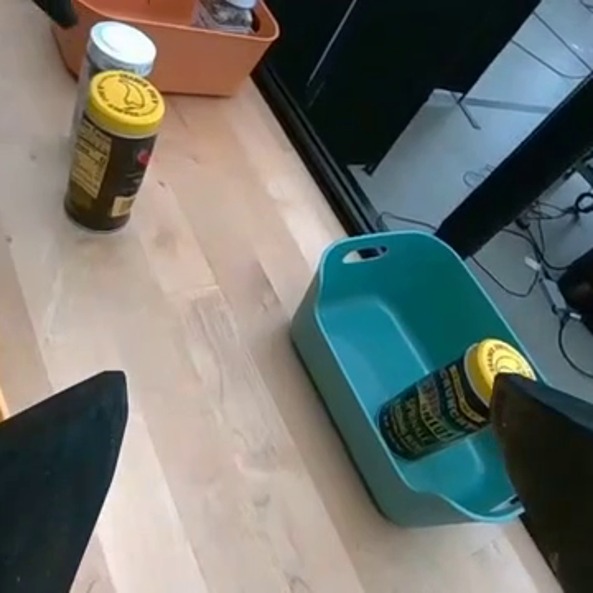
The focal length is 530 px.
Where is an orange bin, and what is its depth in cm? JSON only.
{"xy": [206, 58], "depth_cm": 49.7}
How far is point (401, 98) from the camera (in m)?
1.850
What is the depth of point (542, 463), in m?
0.089
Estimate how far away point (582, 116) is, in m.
1.276
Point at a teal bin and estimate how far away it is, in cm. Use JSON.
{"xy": [396, 312], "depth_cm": 46.5}
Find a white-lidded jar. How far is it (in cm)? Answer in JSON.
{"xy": [121, 48], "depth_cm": 35.4}
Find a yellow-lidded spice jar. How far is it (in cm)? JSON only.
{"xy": [121, 121], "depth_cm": 32.0}
